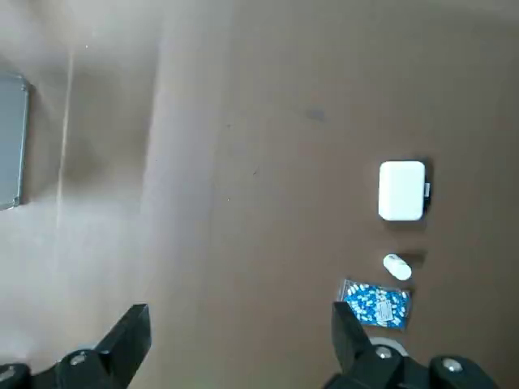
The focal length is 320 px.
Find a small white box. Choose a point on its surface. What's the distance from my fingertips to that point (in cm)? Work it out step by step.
Where the fingertips would meet: at (243, 305), depth ≈ 15.6 cm
Small white box: at (402, 184), depth ≈ 56.2 cm
Ahead = object depth − fingertip depth = 56.2 − 15.6 = 40.6 cm
Right of the fingertips ≈ 26.4 cm
Down from the fingertips ≈ -7.5 cm
Straight-line distance = √(ahead² + right² + down²) = √(40.6² + 26.4² + (-7.5)²) = 49.0 cm
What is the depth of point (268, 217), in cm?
61.0
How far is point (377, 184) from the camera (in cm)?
59.6
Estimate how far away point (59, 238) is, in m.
0.628
